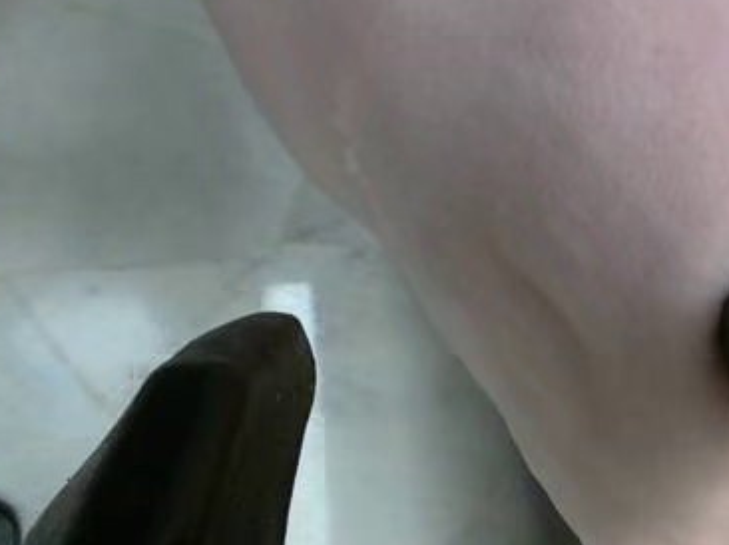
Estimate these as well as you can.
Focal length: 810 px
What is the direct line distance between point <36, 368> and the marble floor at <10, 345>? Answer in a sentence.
That's roughly 0.027 m.
